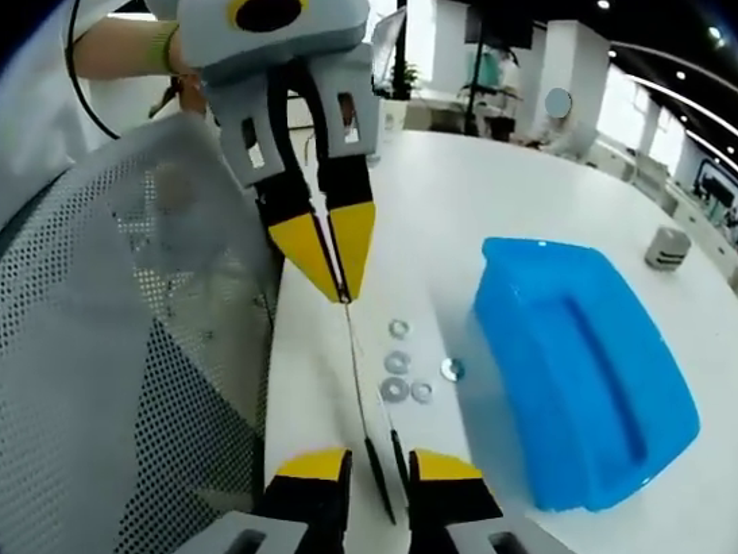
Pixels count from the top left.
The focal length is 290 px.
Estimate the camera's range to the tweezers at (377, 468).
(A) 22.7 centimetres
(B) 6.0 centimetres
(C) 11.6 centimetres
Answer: C
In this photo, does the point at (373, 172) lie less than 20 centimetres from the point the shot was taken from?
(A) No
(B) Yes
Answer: A
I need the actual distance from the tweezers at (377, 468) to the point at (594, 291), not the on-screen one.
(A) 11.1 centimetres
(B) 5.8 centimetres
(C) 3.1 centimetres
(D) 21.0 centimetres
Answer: D
